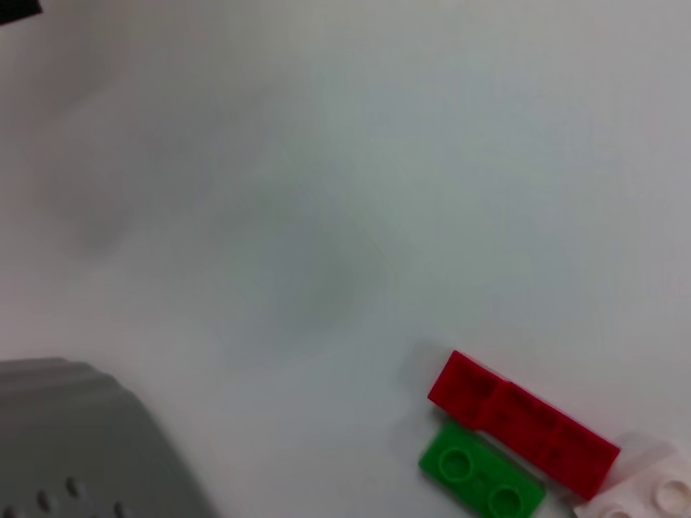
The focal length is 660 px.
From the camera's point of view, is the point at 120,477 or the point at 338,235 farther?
the point at 338,235

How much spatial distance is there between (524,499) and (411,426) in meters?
0.034

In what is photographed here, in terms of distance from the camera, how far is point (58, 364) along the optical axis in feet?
0.609

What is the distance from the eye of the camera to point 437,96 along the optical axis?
0.186m

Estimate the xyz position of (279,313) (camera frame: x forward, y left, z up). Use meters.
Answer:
(0.193, 0.017, -0.015)

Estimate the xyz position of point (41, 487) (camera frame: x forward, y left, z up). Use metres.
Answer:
(0.136, 0.061, -0.046)

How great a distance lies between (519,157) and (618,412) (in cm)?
7.3

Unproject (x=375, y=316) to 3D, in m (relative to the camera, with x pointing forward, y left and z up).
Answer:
(0.188, -0.011, -0.015)

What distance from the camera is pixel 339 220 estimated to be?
19.1 centimetres

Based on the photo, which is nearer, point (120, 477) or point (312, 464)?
point (120, 477)

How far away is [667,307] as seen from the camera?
6.85 inches

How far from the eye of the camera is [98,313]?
8.01 inches

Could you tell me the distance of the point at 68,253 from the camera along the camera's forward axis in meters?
0.206

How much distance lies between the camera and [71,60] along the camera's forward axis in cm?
20.7

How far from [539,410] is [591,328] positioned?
27 mm

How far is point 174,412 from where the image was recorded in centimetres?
19.9

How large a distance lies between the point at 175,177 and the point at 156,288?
0.034 m

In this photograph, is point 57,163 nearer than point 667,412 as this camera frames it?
No

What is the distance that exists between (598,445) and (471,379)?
3.4 cm

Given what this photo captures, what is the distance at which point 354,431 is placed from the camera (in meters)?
0.189
